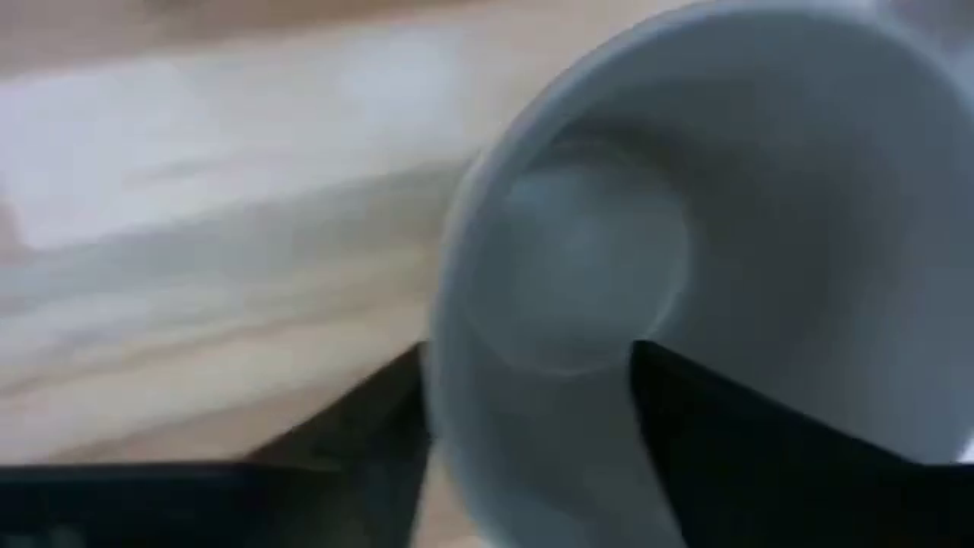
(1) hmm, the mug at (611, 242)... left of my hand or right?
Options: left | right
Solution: right
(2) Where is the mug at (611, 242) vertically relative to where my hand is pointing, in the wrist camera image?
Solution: 18 mm up
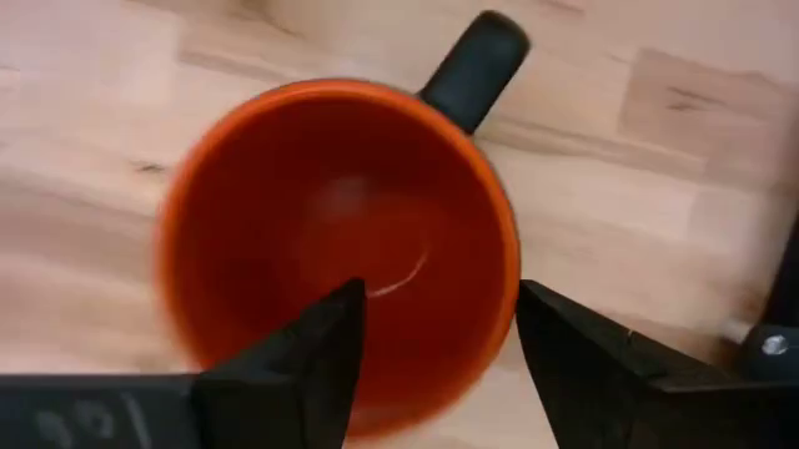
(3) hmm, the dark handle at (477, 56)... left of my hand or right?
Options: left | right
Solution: right
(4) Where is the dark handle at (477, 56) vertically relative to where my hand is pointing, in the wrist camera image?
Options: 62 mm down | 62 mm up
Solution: 62 mm up
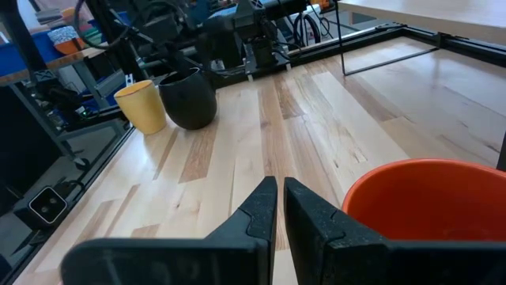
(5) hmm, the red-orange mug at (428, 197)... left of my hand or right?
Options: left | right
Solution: right
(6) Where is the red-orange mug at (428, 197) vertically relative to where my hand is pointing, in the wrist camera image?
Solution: 19 mm down
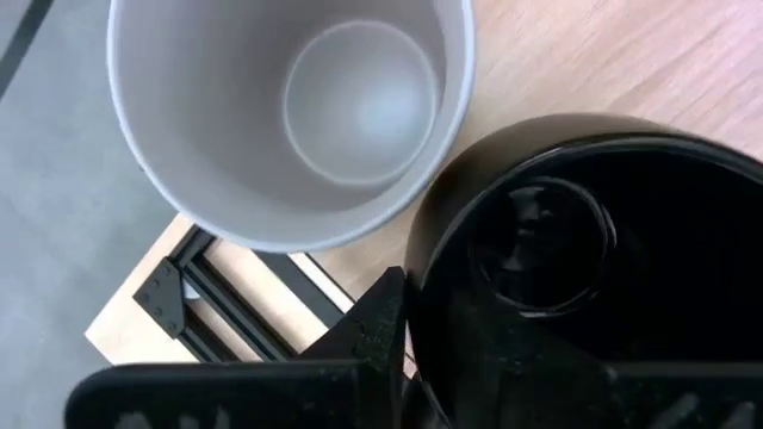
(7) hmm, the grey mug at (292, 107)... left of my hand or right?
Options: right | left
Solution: left
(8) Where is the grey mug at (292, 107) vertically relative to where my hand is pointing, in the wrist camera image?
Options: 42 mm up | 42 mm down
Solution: 42 mm up
